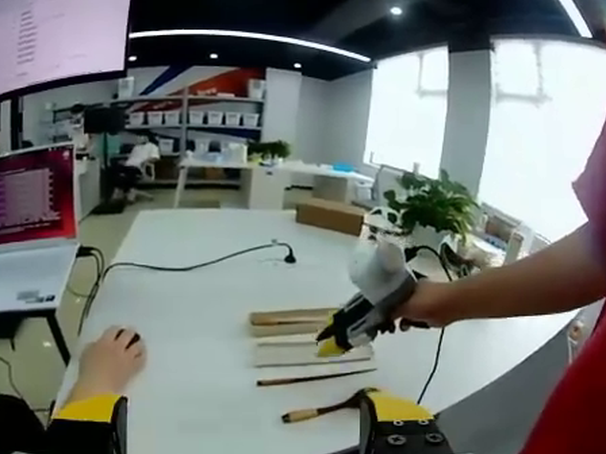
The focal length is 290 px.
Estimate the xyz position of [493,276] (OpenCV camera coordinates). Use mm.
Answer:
(234, 48, 288)

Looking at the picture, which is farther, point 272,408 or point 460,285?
point 272,408

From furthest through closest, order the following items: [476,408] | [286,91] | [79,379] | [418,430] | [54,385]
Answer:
[286,91]
[54,385]
[476,408]
[79,379]
[418,430]

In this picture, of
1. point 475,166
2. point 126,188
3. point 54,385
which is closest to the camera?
point 54,385

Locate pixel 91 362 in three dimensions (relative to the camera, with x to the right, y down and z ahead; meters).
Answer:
(-0.310, 0.196, 0.302)

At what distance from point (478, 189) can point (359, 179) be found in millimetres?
1571

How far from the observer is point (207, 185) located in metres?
5.135

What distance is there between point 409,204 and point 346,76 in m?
5.194

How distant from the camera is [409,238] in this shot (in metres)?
1.196

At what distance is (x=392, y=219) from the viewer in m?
1.138

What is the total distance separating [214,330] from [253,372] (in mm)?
132

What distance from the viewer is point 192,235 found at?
96.1 centimetres

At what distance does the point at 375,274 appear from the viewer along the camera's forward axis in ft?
1.084

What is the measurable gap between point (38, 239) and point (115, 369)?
0.400 m

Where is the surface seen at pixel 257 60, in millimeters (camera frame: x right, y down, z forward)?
(-804, -3655, 5402)

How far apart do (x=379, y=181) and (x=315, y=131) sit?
315.0cm

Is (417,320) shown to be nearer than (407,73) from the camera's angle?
Yes

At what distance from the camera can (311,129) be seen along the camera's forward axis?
6.093m

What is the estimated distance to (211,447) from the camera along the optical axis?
0.912 feet

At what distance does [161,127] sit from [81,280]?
4126mm

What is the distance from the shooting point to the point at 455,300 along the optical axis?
0.310 meters

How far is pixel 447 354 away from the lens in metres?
0.546

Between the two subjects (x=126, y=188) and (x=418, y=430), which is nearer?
(x=418, y=430)
